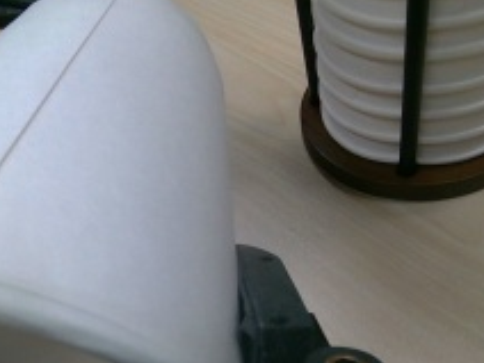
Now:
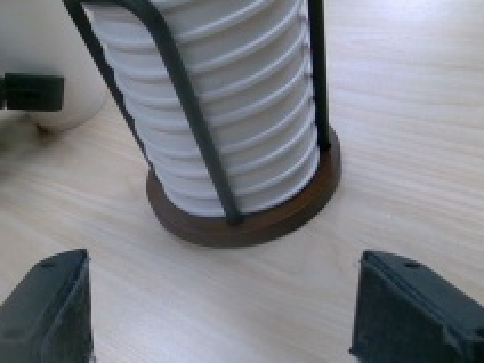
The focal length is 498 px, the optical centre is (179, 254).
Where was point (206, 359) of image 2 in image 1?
[354, 317]
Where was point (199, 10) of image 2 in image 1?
out of view
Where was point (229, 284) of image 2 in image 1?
[387, 239]
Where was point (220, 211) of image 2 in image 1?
[393, 157]
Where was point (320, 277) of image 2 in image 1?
out of view
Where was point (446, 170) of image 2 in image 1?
out of view
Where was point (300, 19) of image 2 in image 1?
out of view
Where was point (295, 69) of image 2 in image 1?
out of view
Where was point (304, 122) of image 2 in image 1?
out of view
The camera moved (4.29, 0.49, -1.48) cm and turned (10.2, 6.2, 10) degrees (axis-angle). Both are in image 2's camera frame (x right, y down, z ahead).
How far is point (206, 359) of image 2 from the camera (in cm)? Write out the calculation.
Same point in image 1: (354, 317)
Lens distortion: small
Corrected for the turn = (354, 317) rotated by (-10.2, -6.2, -10) degrees = (316, 379)
Parallax in x = 316 - 206 = 110 px
Pixels from centre = 316 - 179 = 137 px
Depth = (focal length * move right - pixels from centre * move ahead) / parallax = (498 * 4.29 - 137 * (-1.48)) / 110 = (2136.42 - (-202.76)) / 110 = 2339.18 / 110 = 21.3 cm
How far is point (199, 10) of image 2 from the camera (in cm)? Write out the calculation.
Same point in image 1: out of view, so can't triangulate
Estimated depth ≈ 17.2 cm
